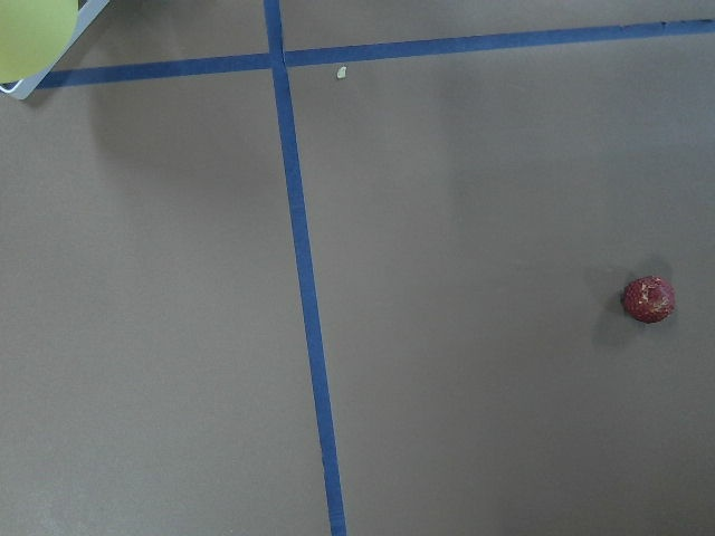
camera to the surface at (523, 74) distance pls
Round it. Answer: 34 cm.
What's the range from the camera to the surface at (208, 61)? Round it. Answer: 32 cm.
How far away from the viewer does the surface at (334, 68) sit? Round it. Answer: 33 cm.
Estimate the camera's range to the surface at (638, 285). Round it. Answer: 34 cm.
